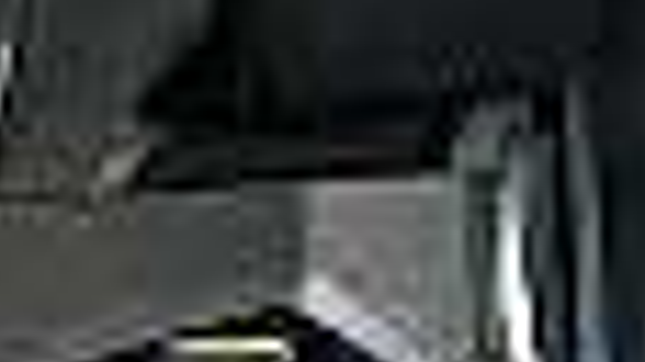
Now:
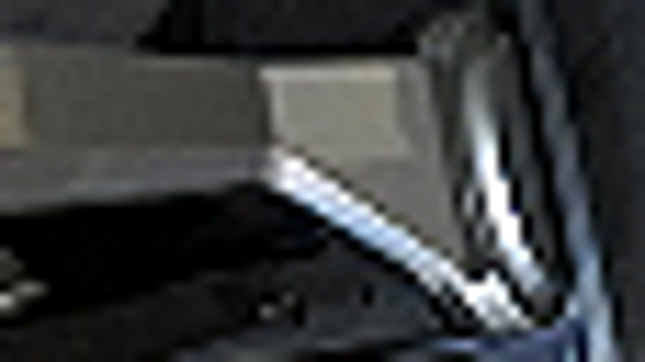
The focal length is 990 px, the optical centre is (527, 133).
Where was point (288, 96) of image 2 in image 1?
[325, 213]
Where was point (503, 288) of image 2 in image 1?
out of view
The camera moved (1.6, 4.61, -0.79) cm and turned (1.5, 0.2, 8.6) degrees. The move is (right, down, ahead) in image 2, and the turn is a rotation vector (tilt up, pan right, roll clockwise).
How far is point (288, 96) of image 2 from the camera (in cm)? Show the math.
Same point in image 1: (325, 213)
Lens distortion: small
With the camera's turn undone = (325, 213) rotated by (-1.5, -0.2, -8.6) degrees = (337, 269)
Shift in y = 269 - 96 = 173 px
Pixels from centre = 269 - 133 = 136 px
Depth = (focal length * move down - pixels from centre * move ahead) / shift = (990 * 4.61 - 136 * (-0.79)) / 173 = (4563.9 - (-107.44)) / 173 = 4671.34 / 173 = 27.0 cm
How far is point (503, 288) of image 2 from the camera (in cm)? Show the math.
Same point in image 1: out of view, so can't triangulate
Estimated depth ≈ 34.4 cm
